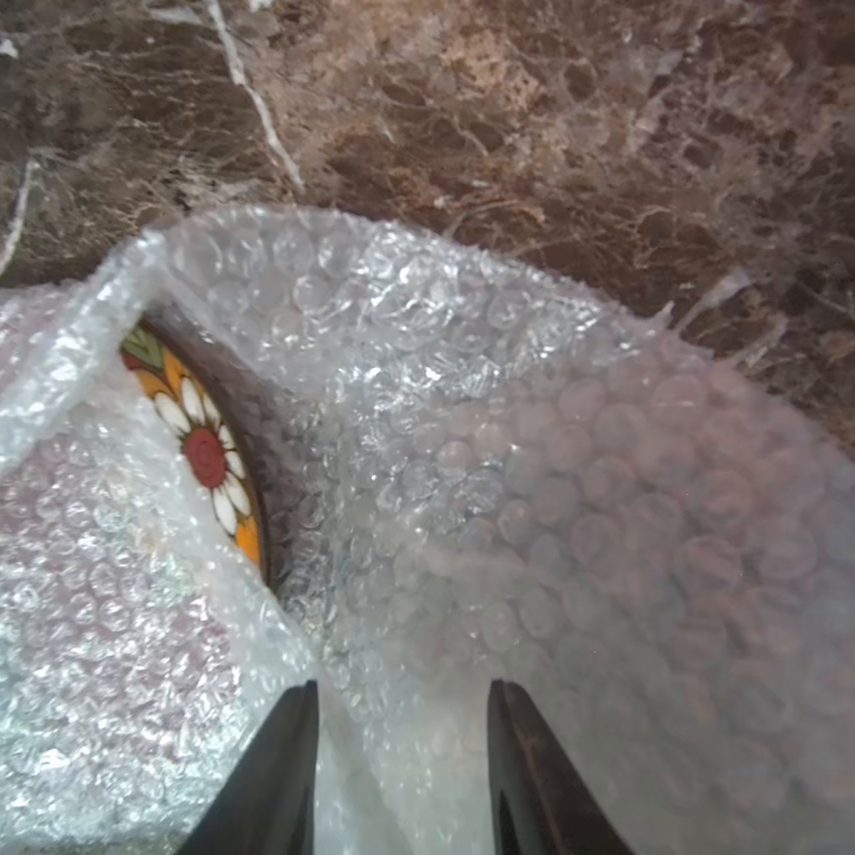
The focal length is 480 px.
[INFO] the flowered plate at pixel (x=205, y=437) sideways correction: 5.8 cm left.
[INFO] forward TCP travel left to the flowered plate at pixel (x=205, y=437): 6.5 cm.
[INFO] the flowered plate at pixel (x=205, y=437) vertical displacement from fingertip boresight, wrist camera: 2.4 cm up.
